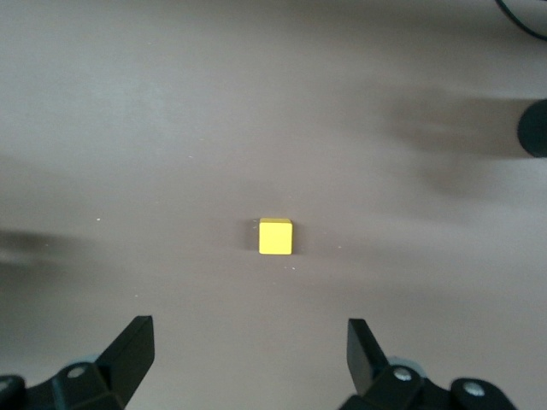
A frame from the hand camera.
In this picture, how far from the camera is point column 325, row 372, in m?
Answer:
Roughly 0.596 metres.
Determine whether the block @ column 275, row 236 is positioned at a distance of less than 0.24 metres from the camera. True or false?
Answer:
False
